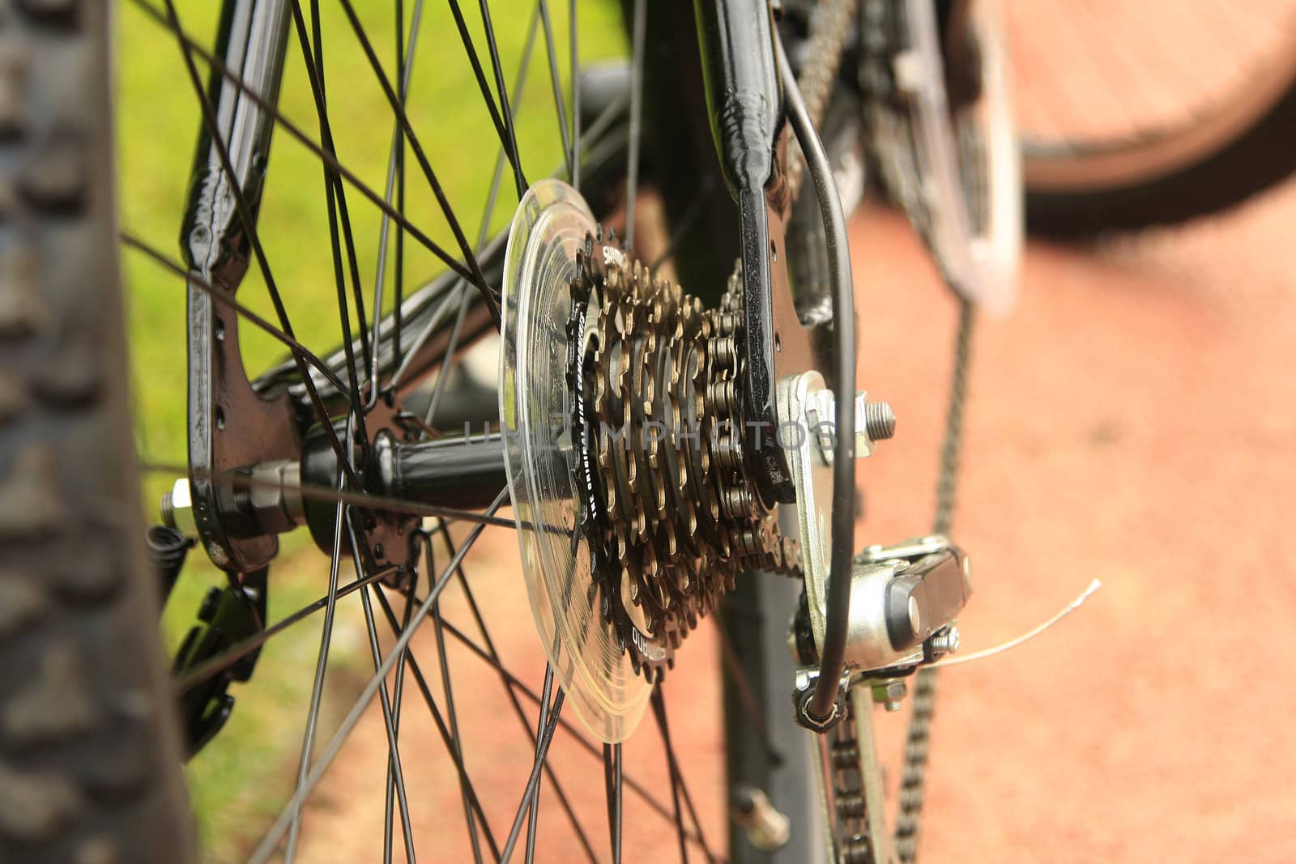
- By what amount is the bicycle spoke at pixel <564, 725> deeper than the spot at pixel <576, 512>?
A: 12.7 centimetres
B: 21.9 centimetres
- A
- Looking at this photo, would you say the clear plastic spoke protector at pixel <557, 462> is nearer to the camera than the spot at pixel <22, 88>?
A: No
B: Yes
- A
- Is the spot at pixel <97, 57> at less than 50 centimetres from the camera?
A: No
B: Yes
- B
